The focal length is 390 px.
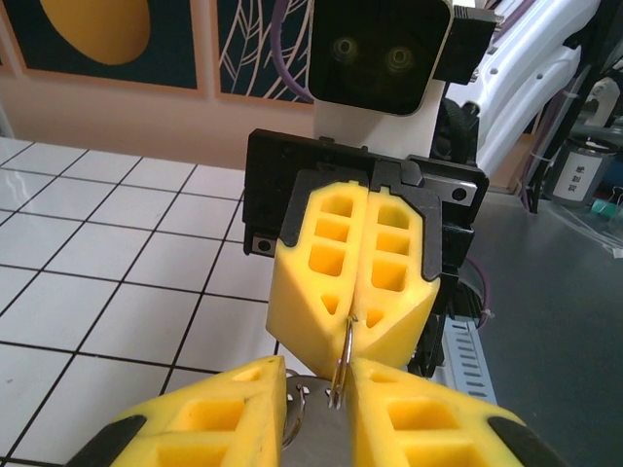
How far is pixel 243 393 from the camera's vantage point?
0.238ft

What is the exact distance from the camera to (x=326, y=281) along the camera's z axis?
0.11m

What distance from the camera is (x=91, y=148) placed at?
75.8cm

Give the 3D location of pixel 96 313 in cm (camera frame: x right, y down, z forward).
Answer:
(-23.7, 8.7, 42.5)

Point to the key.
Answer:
[297, 407]

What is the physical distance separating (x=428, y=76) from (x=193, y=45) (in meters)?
0.61

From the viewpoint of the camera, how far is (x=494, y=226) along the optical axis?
628mm

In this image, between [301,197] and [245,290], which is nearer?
[301,197]

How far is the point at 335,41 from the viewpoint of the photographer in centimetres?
12.9

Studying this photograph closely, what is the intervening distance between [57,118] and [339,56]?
789 mm

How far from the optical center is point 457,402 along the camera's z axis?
0.226 feet

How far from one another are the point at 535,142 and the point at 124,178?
0.70 meters

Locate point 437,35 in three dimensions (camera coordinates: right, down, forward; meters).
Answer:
(0.041, -0.063, 0.121)

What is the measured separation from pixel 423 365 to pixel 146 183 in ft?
1.64

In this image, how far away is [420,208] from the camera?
0.13 m

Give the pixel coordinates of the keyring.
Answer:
(343, 365)

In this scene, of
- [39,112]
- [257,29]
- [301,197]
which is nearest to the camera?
[301,197]

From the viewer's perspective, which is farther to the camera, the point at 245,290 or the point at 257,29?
the point at 257,29

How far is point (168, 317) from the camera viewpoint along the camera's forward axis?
431mm
